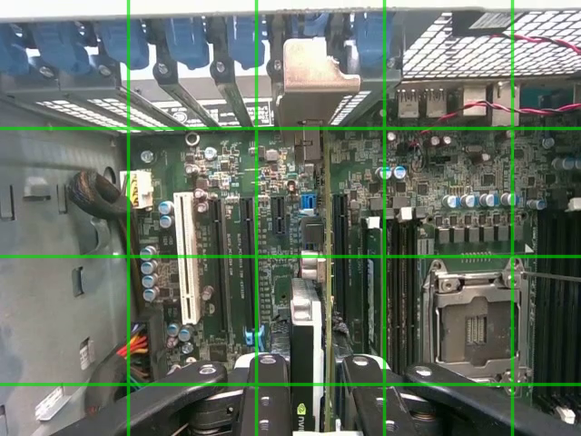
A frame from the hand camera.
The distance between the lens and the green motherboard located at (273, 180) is 24 centimeters.
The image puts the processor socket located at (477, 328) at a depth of 25 centimeters.
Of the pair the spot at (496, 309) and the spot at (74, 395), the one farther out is the spot at (496, 309).
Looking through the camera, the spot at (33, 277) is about 15 centimeters away.
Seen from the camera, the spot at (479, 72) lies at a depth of 19 centimeters.
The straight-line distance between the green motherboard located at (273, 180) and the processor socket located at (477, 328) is 18 centimeters.
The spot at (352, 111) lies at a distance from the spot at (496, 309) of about 18 centimeters.
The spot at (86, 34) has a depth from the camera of 12 centimeters.
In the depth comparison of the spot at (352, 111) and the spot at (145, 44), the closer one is the spot at (145, 44).
